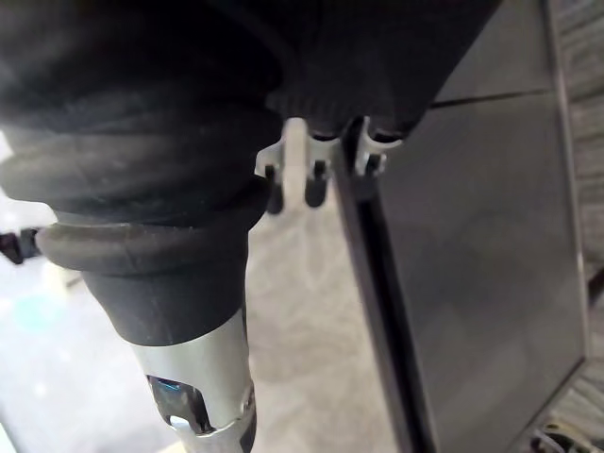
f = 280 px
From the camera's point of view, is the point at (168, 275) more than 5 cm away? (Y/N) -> Y
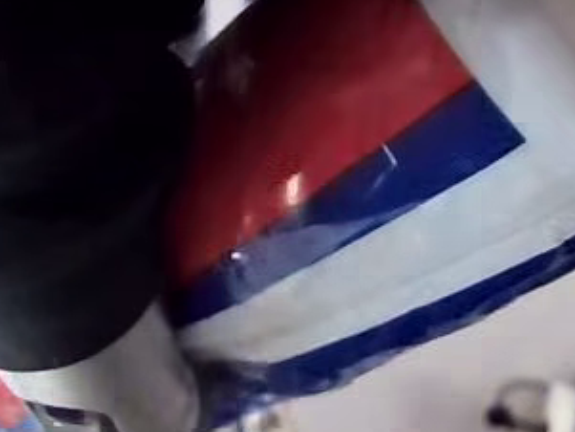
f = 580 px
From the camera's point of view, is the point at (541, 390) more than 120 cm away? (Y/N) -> N
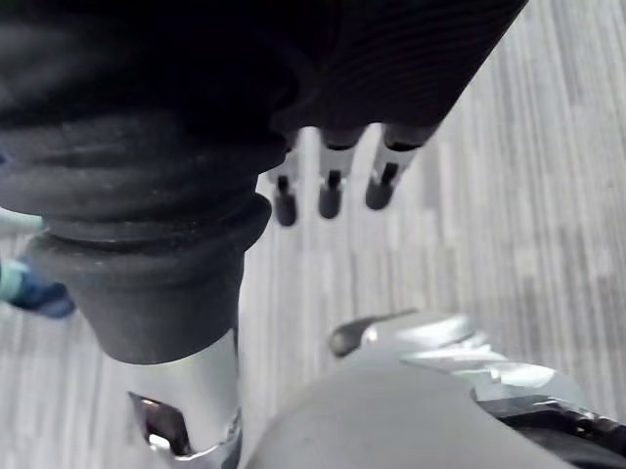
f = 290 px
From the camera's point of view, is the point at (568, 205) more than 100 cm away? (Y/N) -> N
